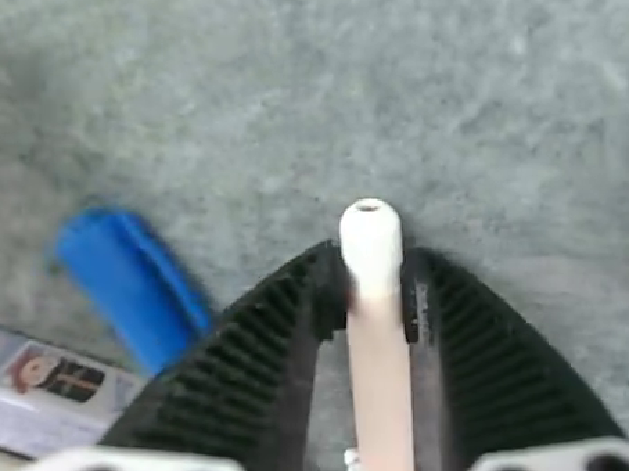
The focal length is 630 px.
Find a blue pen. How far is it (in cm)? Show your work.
Location: (108, 251)
Edges: (98, 309), (170, 254)
Apparent size = √((170 − 98)² + (309 − 254)²) = 91 px
Physical size ≈ 1.7 cm
Depth = focal length × physical size ÷ apparent size = 630 × 1.7 ÷ 91 = 11.8 cm
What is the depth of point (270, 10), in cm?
10.6
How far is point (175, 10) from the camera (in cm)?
10.7
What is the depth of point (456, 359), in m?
0.10
